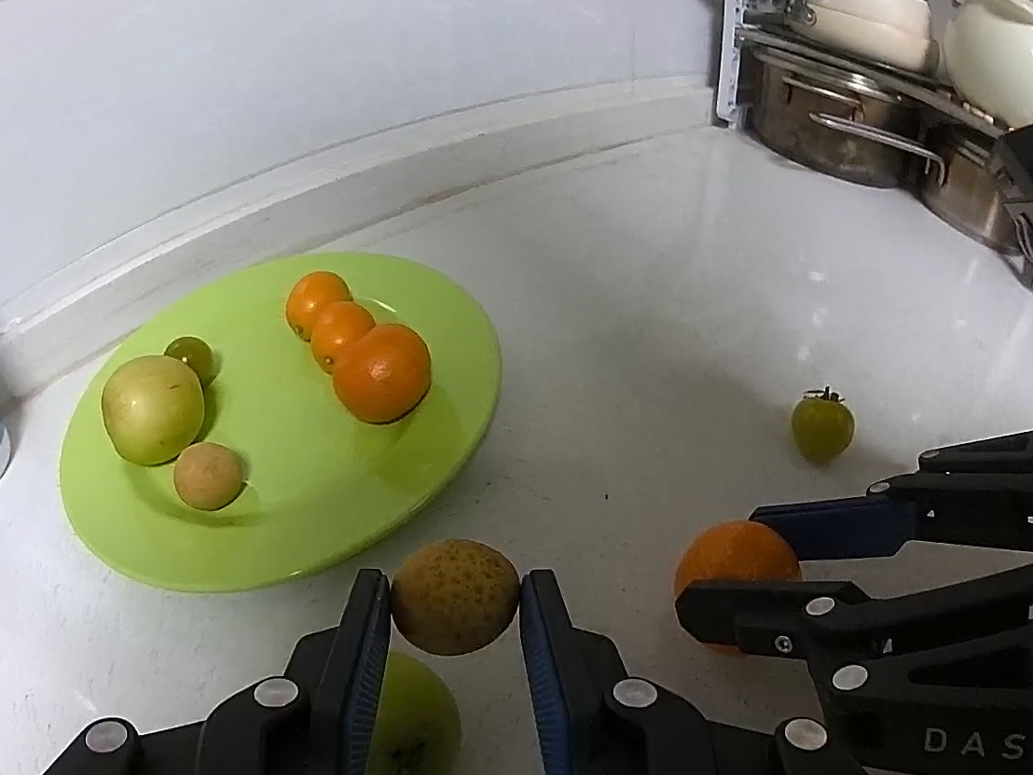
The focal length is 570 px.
Question: In this image, is the orange near 379,377 narrower than 5.7 cm? Return a boolean.
Answer: true

Question: Of the steel pot near 831,120 and the lime-green plate, which has the smaller depth?
Answer: the lime-green plate

Question: Ranking the speckled brown-green round fruit near 458,588 and the small brown round fruit near 209,474 by distance from the camera, which comes out farther?
Answer: the small brown round fruit

Question: Compute the depth of the orange near 379,377 in camera coordinates.
Answer: 22.8 cm

